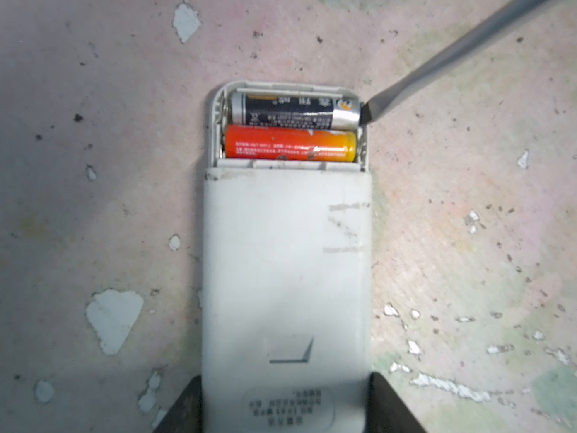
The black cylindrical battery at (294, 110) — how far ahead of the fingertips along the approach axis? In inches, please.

Approximately 1.7 in

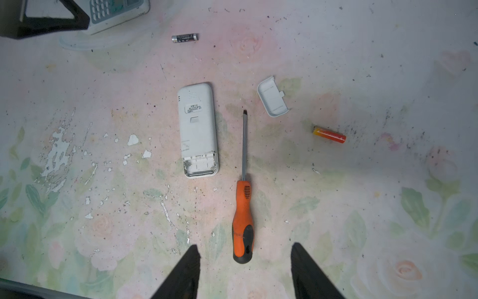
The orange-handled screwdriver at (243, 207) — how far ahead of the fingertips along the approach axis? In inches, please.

Approximately 4.7 in

